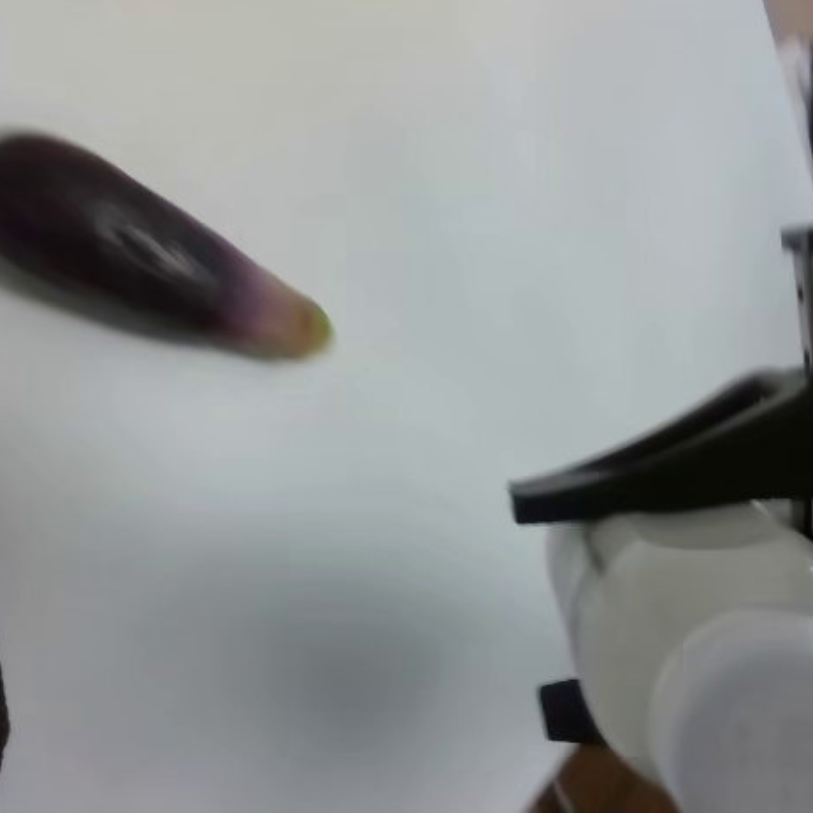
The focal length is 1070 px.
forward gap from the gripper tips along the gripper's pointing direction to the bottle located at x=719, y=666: 1.9 inches
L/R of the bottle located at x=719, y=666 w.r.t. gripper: Right
